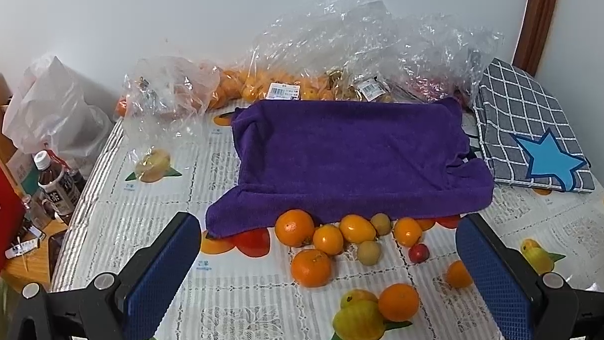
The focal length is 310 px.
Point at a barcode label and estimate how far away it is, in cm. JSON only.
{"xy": [280, 90], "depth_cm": 54.3}
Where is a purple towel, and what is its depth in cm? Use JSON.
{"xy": [330, 160], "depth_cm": 44.2}
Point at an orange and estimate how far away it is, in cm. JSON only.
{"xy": [399, 300], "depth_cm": 25.1}
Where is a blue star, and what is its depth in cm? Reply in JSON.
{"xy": [548, 160], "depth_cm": 44.0}
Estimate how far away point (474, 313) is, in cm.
25.7
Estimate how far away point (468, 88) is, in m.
0.540
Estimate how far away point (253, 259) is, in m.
0.305
